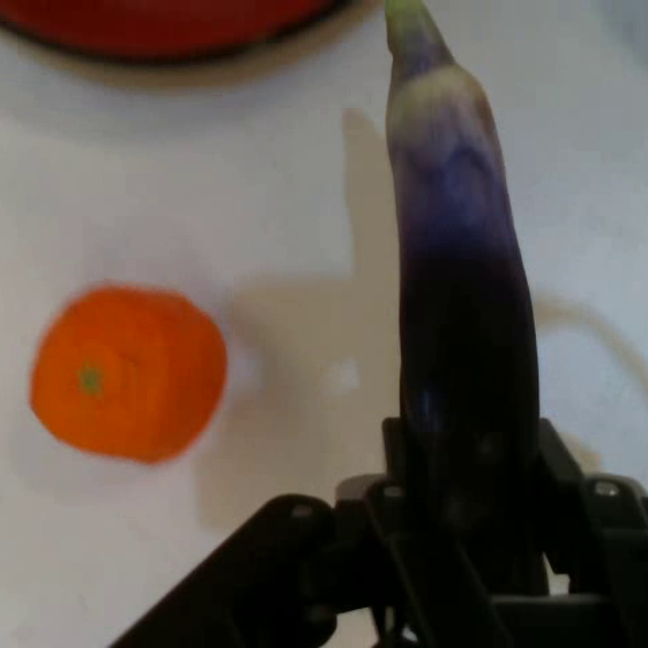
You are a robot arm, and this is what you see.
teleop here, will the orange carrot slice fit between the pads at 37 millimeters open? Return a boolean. False
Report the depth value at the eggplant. Approx. 151 millimeters
